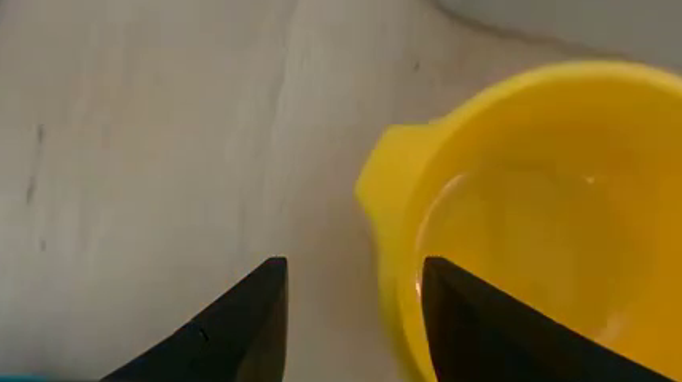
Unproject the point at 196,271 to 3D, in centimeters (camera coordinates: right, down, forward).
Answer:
(-4.2, 2.3, 14.6)

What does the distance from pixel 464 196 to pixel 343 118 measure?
0.142 ft

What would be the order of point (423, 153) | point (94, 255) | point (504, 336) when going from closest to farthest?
1. point (504, 336)
2. point (423, 153)
3. point (94, 255)

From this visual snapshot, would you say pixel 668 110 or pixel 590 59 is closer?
pixel 668 110

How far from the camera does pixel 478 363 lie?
0.264 feet

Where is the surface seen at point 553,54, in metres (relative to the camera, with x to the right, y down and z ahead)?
(0.062, -0.040, 0.154)

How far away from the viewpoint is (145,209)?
148mm

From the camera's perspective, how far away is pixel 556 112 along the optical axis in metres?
0.114

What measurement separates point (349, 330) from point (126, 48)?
0.358ft

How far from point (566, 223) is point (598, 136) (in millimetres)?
26

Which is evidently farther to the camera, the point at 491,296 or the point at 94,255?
the point at 94,255

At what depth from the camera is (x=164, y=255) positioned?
146mm

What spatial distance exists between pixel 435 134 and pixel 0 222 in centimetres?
12.9

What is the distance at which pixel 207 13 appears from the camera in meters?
0.159

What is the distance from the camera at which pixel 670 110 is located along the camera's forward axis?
0.107 metres

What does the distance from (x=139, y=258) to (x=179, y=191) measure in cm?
2.2

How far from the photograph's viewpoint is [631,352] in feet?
0.423

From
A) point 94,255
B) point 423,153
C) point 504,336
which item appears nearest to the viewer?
point 504,336

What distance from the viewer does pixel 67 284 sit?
14.4 centimetres

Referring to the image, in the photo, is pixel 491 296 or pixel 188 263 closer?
pixel 491 296

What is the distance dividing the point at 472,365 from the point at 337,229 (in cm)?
7.2

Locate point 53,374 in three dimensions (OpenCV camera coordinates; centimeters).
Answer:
(-8.1, 5.2, 13.9)

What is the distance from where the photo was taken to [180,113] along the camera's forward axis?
154 mm
